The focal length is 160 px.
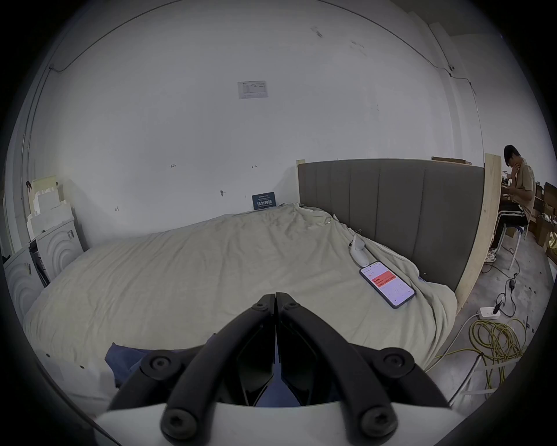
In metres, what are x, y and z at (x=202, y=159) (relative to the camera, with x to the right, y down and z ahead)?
(-0.561, -0.471, 1.073)

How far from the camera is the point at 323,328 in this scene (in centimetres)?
6.4

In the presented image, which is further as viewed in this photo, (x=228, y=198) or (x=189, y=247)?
(x=228, y=198)

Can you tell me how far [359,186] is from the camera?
0.555m

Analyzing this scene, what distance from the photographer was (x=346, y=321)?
290 mm

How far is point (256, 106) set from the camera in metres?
1.052

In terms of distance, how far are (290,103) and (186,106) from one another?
812 millimetres

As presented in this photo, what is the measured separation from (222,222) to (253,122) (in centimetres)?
78.0

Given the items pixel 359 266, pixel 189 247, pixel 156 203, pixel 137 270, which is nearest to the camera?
pixel 359 266

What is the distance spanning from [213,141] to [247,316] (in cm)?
126.4

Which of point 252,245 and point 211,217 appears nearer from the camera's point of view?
point 252,245

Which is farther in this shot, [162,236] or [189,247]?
[162,236]

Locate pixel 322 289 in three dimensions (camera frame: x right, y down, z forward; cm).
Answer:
(11.3, 16.9, 39.2)

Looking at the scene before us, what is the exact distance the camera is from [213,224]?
102.7cm

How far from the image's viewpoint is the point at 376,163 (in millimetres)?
450

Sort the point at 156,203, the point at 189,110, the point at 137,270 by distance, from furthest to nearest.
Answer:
1. the point at 156,203
2. the point at 189,110
3. the point at 137,270

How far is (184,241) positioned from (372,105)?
2058mm

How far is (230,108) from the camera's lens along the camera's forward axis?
100.8cm

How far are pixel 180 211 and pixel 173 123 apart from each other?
0.685 meters

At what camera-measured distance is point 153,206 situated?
105.6 centimetres

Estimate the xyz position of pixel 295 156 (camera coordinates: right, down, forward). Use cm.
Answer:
(13.1, -53.0, 124.8)

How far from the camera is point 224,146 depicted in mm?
1090

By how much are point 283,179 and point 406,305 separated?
116.5 cm
